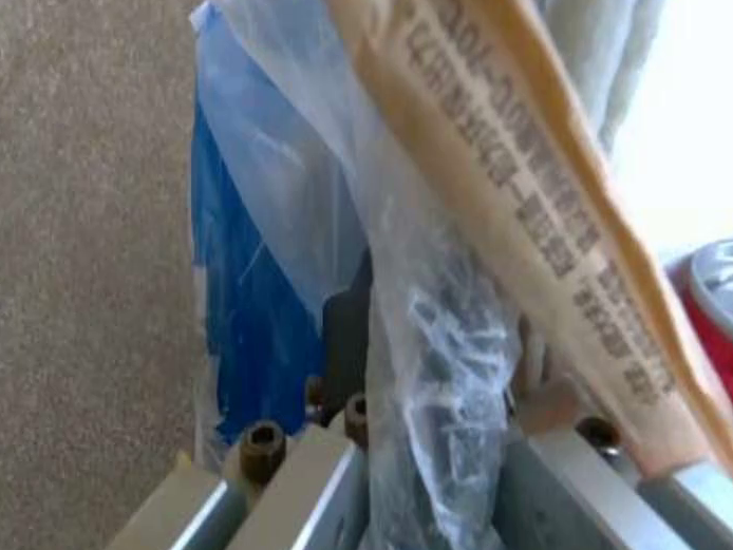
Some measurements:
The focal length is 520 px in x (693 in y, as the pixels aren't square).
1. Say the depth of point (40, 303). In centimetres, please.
33.9
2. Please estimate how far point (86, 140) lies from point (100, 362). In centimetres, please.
12.1
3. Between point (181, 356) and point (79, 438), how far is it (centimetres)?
8.2
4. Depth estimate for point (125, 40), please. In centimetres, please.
38.3
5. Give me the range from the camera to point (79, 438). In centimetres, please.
34.6
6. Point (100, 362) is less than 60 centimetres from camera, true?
yes
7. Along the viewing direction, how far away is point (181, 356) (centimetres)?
39.1
